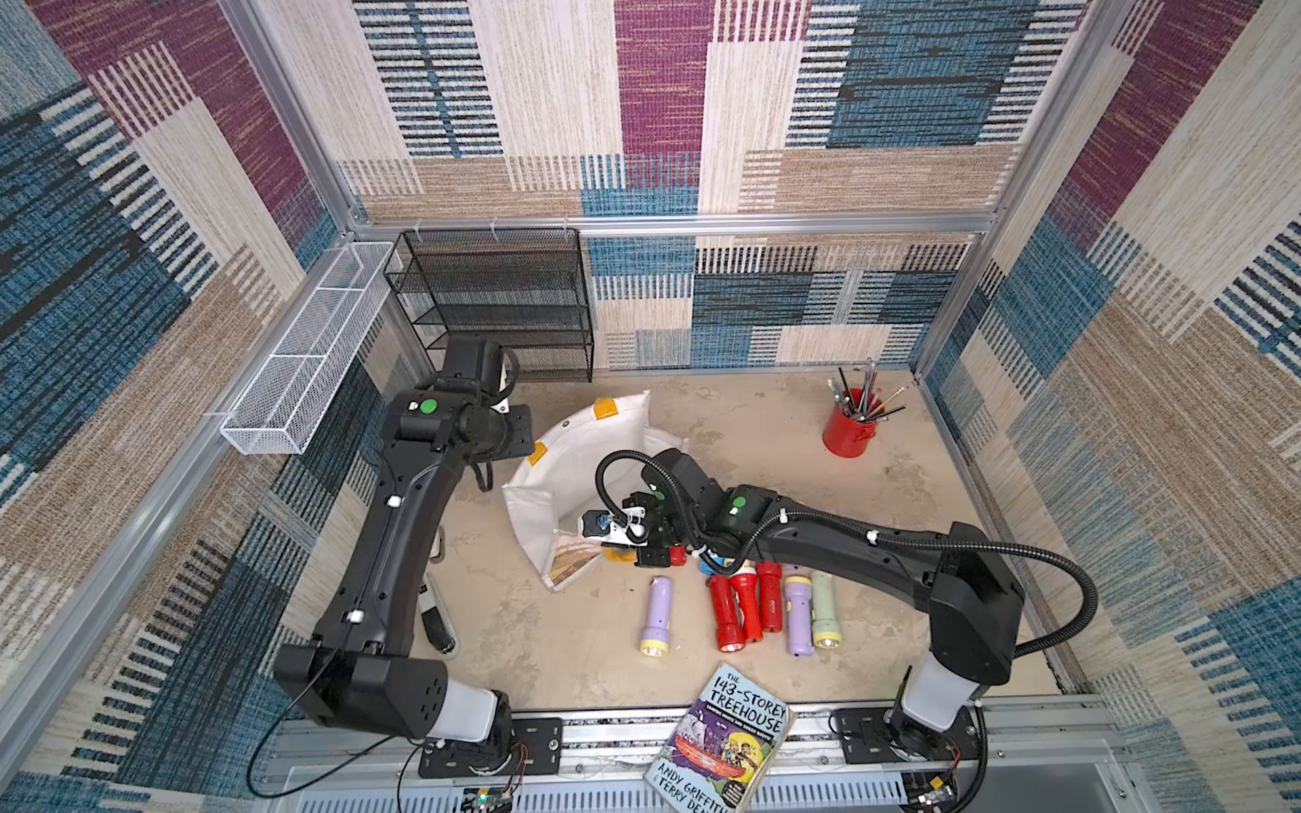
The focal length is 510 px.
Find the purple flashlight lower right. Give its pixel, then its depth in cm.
(799, 597), 85.8 cm
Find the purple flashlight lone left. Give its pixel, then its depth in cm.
(660, 589), 87.7 cm
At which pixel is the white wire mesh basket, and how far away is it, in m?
(341, 310), 0.861 m
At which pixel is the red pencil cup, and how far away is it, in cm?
(849, 429), 101.0 cm
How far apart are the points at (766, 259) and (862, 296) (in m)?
0.244
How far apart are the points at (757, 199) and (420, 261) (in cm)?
64.4
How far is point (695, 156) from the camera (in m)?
0.878
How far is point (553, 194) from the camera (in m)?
0.926
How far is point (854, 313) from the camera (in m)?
1.161
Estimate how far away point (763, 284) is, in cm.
109.5
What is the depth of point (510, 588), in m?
0.907
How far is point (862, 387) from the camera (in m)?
1.035
